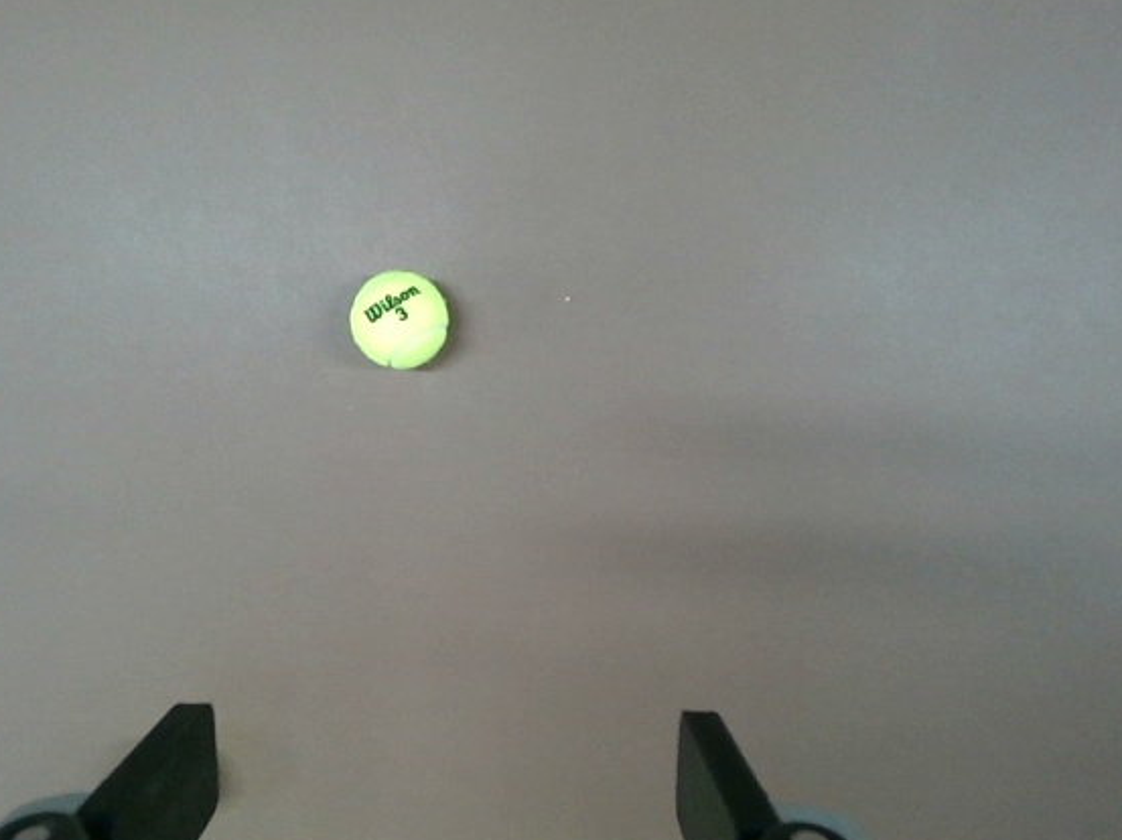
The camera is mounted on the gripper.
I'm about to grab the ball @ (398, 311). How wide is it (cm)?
Around 6.8 cm.
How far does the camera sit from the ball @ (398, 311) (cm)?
Around 53.6 cm.
